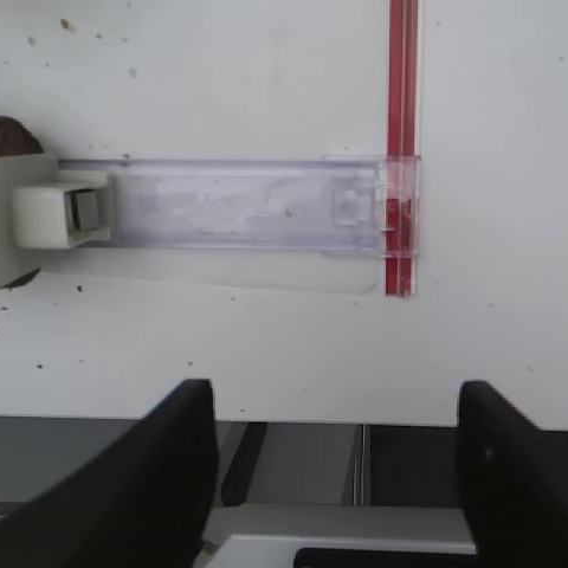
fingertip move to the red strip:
Right 1.0 inches, up 0.1 inches, forward 4.4 inches.
